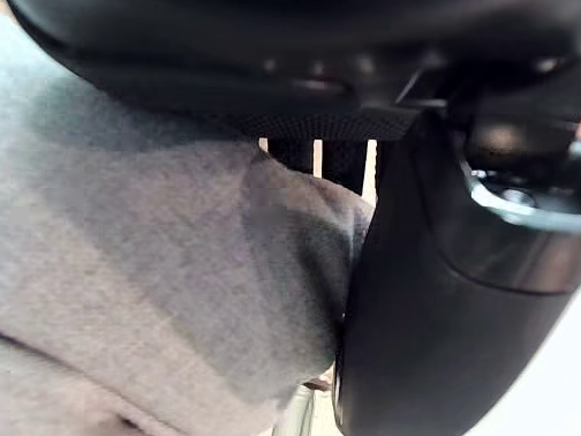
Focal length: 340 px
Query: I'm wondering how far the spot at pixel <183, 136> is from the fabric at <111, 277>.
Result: ~2.8 cm.
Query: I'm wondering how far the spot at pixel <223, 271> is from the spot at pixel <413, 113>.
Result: ~4.5 cm.
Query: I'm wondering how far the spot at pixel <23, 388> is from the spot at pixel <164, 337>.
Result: ~2.0 cm.
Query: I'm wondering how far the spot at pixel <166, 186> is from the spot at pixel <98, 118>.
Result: ~1.7 cm.
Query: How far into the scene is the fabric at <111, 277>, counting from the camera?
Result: ~6.1 cm.
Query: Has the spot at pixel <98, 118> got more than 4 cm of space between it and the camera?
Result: Yes.
